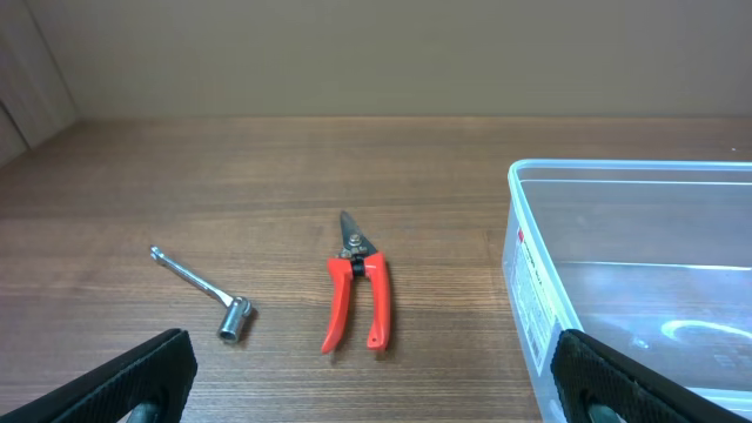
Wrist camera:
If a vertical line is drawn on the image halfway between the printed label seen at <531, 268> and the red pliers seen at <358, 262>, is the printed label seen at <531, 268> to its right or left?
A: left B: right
B
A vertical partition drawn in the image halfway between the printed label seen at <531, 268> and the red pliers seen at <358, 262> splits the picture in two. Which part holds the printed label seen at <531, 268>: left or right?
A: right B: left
A
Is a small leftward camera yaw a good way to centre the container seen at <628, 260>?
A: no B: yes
A
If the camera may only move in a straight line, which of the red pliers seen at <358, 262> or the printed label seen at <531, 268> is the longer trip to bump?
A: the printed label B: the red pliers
B
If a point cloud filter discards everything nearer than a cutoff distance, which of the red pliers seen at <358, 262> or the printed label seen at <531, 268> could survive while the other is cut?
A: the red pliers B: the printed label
A
